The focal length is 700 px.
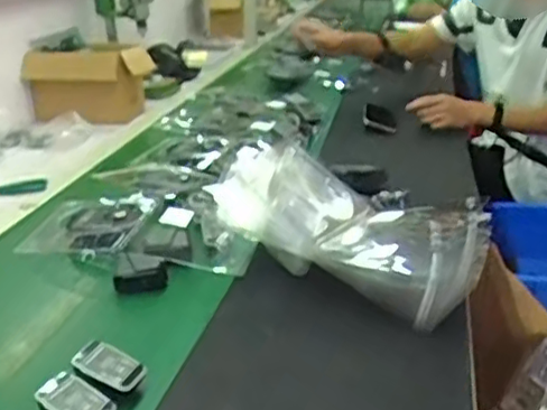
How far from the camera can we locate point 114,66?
63.74 inches

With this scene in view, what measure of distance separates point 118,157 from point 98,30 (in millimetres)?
623

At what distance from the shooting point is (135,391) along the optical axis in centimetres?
70.9

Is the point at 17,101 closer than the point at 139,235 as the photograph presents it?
No

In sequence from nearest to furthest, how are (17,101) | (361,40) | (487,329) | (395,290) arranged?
(395,290) < (487,329) < (17,101) < (361,40)

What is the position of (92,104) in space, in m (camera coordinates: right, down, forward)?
(-0.430, -0.238, 1.673)

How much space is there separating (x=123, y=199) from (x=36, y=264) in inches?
7.66

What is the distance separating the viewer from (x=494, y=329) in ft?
4.002

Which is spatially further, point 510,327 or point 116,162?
point 116,162

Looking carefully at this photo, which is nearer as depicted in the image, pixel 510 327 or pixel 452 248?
pixel 452 248

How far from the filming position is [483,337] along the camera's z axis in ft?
3.988

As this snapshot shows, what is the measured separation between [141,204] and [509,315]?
665 millimetres

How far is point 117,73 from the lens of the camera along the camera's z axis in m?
1.632

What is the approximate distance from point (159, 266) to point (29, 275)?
21.3cm

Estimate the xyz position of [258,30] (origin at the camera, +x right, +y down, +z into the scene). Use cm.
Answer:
(-6.1, -70.3, 282.7)

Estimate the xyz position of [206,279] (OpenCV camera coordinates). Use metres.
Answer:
(-0.089, 0.100, 0.938)

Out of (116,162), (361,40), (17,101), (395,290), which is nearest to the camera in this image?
(395,290)

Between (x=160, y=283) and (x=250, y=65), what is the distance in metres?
1.421

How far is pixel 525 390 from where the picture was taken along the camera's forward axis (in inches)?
47.43

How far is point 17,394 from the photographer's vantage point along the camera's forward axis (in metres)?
0.902

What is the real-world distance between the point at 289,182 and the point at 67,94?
822mm

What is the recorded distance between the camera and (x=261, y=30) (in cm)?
283.8

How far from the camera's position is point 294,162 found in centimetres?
101.3
